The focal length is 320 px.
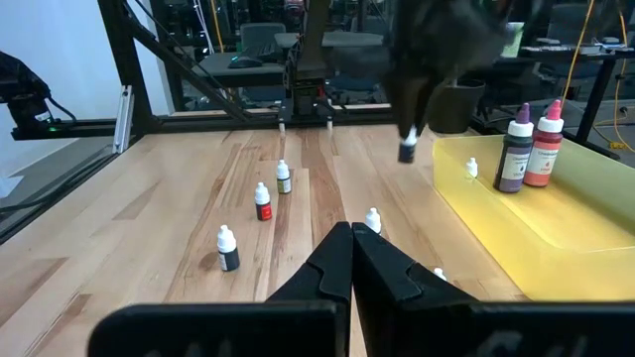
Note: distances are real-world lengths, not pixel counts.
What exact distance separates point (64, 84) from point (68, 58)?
15.8 cm

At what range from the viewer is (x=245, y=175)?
526mm

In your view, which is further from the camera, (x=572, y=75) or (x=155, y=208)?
(x=572, y=75)

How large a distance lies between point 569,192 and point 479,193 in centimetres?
20.3

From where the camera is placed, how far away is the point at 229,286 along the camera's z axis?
1.014 feet

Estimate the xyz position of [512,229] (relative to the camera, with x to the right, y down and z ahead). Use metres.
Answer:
(0.176, 0.045, 0.292)

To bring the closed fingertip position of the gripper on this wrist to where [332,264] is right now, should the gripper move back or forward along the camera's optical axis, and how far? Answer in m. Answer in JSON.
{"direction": "back", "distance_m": 0.036}

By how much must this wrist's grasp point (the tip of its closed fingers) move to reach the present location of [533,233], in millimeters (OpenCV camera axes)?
(166, 26, 155)

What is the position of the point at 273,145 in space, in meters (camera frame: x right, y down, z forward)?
(-0.091, -0.069, 0.645)

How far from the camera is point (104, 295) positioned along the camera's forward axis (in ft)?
0.991

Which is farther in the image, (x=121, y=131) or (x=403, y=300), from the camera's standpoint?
(x=121, y=131)

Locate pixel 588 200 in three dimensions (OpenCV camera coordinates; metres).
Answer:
(0.351, 0.027, 0.416)

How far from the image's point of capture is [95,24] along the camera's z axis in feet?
6.500

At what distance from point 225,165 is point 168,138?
233 millimetres

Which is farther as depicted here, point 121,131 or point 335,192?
point 121,131

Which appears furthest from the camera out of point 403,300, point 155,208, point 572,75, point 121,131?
point 572,75

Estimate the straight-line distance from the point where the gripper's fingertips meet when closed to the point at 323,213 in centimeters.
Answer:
30.7

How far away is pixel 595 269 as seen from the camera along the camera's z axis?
251 millimetres

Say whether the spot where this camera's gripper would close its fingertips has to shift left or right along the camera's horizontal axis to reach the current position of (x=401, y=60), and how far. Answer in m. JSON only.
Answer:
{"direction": "right", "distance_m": 0.067}

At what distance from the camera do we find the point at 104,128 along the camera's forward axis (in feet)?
2.301

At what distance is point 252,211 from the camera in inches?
16.77

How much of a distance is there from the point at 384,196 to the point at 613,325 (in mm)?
418

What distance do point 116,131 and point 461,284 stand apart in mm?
669

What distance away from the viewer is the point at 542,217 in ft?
1.293

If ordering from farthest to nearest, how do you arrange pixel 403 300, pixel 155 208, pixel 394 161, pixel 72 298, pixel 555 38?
pixel 555 38 > pixel 394 161 > pixel 155 208 > pixel 72 298 > pixel 403 300

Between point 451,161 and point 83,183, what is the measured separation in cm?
55.9

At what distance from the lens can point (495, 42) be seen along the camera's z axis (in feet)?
0.871
